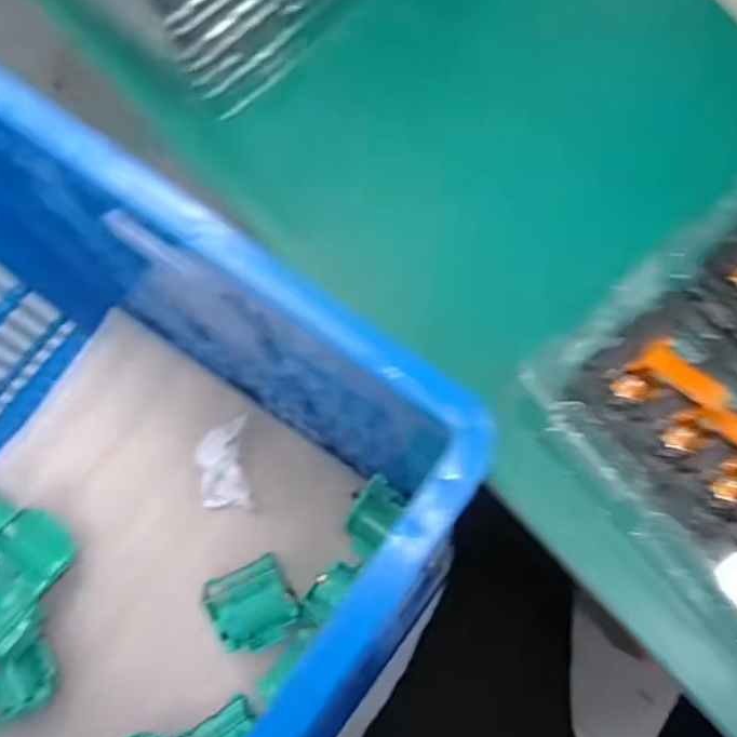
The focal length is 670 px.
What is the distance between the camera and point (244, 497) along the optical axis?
27.11 inches

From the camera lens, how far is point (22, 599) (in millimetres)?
656

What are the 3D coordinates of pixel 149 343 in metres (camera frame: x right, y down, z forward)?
(-0.220, -0.016, 0.751)

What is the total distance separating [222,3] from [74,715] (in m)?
0.63

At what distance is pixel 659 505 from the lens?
0.31m

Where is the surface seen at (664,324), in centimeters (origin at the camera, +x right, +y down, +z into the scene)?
(14.7, -2.0, 32.6)

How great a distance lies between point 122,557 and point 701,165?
638 millimetres

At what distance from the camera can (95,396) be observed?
0.73 metres

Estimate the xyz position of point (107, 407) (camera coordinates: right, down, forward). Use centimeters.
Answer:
(-25.9, 5.0, 73.1)

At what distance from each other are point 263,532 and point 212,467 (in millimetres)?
114

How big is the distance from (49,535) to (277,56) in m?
0.49

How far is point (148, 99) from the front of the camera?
47.9cm

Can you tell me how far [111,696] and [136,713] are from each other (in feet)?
0.10

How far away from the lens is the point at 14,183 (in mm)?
628

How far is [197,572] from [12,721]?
211 millimetres

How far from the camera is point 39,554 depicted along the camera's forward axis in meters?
0.68

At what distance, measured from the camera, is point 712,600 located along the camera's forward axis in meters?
0.30

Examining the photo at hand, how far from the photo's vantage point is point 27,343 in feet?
2.38
